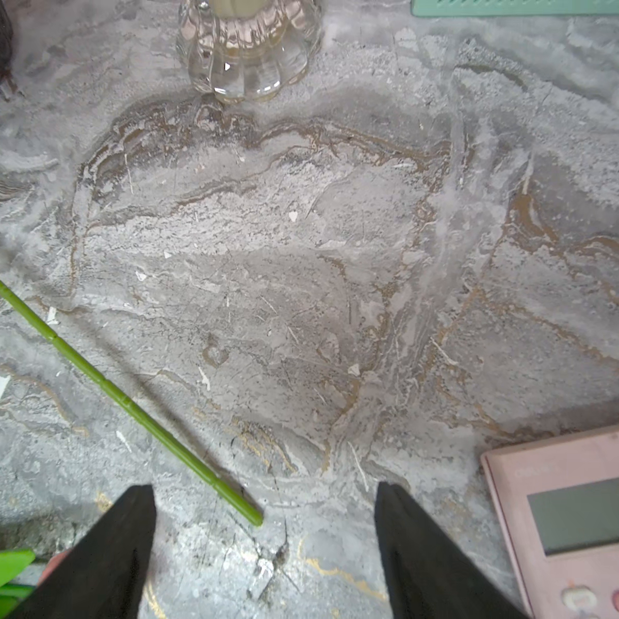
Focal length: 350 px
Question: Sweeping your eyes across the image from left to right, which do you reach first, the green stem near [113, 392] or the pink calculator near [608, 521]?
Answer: the green stem

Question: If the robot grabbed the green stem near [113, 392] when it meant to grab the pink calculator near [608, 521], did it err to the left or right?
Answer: left

